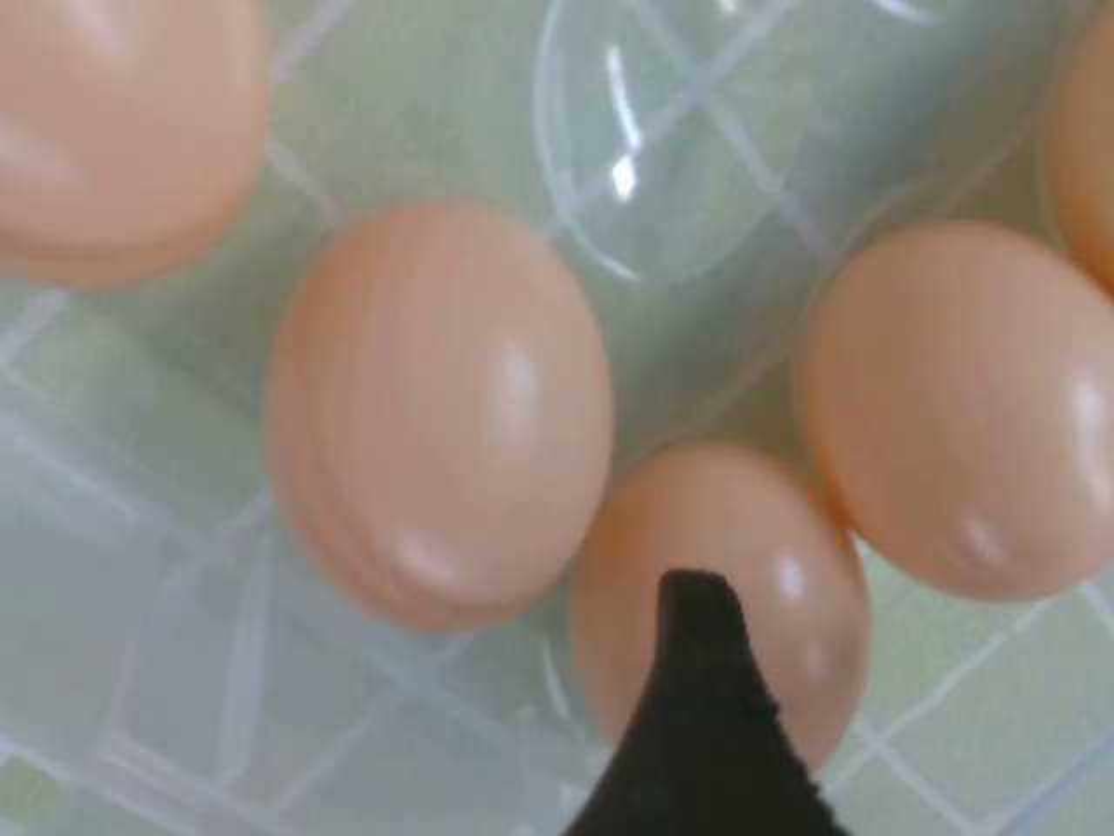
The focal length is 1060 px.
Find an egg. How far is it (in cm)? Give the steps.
Position in the image: (958, 378)
Opposite edges: (956, 222), (956, 593)
Size in pixels = 593 - 222 = 371 px
Actual size ≈ 4.5 cm
Depth = focal length * actual size / size in pixels = 1060 * 4.5 / 371 = 12.9 cm
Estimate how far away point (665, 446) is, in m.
0.15
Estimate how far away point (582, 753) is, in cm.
17.1
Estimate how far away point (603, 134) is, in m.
0.14
